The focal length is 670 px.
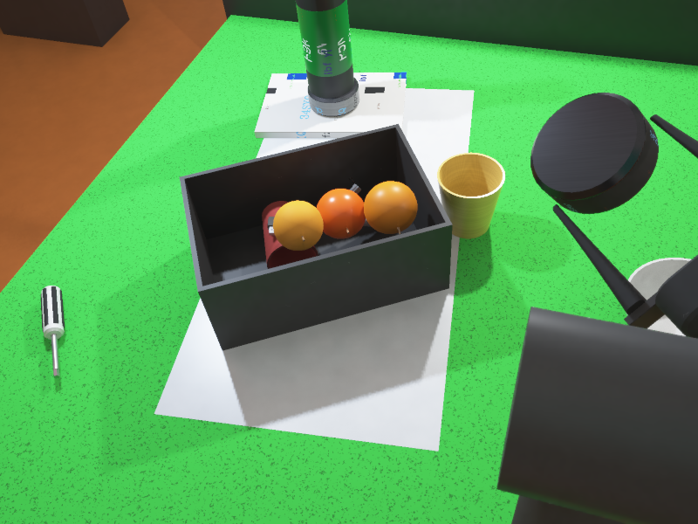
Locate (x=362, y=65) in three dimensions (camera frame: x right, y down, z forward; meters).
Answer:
(0.024, -0.355, 1.213)

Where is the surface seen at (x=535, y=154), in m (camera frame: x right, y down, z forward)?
(0.140, -0.081, 0.505)

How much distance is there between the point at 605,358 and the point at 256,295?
1.992 ft

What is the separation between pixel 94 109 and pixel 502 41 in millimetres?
2004

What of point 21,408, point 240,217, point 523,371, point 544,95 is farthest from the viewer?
point 544,95

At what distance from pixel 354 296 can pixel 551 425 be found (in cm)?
63.7

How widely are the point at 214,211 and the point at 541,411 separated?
778 millimetres

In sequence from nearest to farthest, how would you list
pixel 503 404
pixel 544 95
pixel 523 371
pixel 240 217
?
pixel 523 371
pixel 503 404
pixel 240 217
pixel 544 95

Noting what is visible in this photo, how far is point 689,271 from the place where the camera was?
39.0 cm

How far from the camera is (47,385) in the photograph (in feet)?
2.704

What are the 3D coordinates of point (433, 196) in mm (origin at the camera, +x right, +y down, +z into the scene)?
(102, -80, 812)

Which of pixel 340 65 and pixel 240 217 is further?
pixel 340 65

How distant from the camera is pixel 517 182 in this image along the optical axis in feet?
3.232

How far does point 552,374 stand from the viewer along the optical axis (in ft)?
0.643

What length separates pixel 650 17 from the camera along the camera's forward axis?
1.098 metres

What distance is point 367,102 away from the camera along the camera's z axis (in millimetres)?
1122

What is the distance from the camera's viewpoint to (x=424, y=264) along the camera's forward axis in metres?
0.818

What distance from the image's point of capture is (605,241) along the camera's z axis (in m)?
0.899

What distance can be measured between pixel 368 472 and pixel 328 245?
0.331 m

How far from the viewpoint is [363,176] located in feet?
3.124

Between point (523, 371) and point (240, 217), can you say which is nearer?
point (523, 371)

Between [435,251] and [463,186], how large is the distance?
0.167 meters

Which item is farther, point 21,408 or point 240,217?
point 240,217
